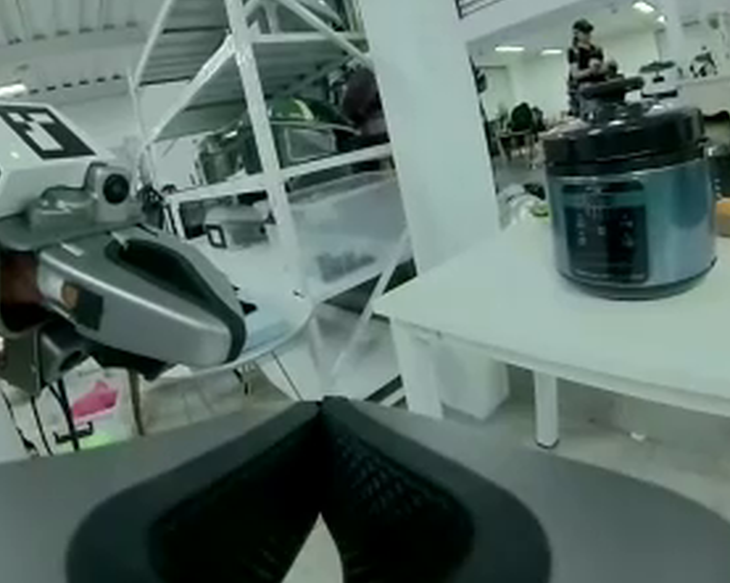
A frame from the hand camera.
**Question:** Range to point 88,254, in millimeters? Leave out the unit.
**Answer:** 174

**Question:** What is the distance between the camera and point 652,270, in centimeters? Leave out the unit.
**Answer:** 47.1

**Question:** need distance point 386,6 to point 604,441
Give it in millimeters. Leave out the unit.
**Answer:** 1590

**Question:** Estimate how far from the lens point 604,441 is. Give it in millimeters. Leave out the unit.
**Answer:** 1234

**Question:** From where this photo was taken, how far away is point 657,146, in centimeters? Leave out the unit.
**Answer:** 42.3

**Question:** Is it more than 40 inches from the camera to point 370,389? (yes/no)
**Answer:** Yes

